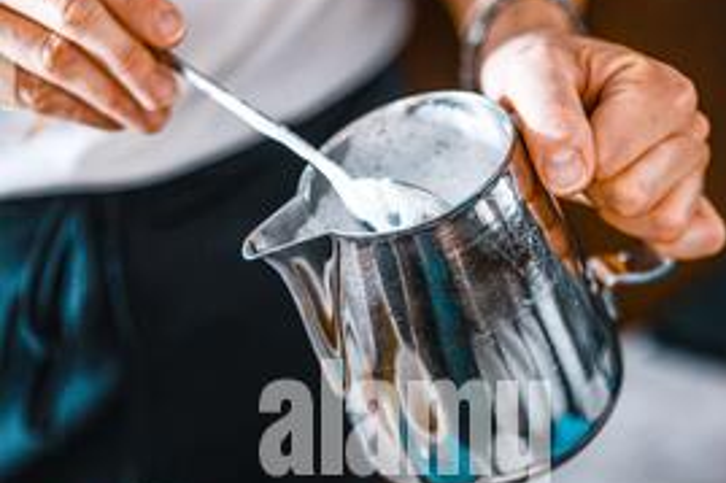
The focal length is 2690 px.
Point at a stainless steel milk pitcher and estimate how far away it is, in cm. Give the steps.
Pixel: (452, 303)
Endpoints: (371, 114), (533, 476)
Size in the image = sqrt((533 - 371)^2 + (476 - 114)^2) = 397 px
Actual size ≈ 13.3 cm
Distance from the camera = focal length * actual size / size in the image = 2690 * 13.3 / 397 = 90.1 cm
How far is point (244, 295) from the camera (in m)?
1.267
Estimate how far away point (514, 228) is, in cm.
88.7
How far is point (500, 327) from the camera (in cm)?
89.3
